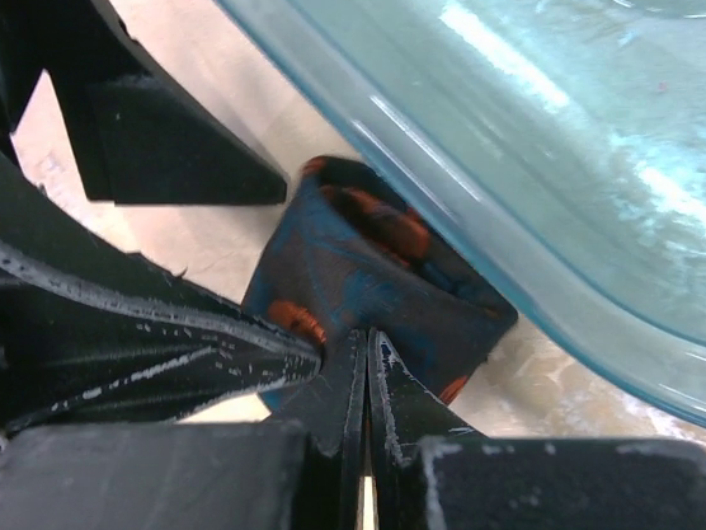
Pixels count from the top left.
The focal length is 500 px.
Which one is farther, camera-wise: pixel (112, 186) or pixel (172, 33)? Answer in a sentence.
Of pixel (112, 186) and pixel (172, 33), the one sitting further away is pixel (172, 33).

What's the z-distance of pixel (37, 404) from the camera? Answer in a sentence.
Seen from the camera, pixel (37, 404) lies at a depth of 0.116 meters.

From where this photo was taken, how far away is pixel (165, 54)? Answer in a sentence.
The distance from the camera to pixel (165, 54) comes out to 0.247 meters.

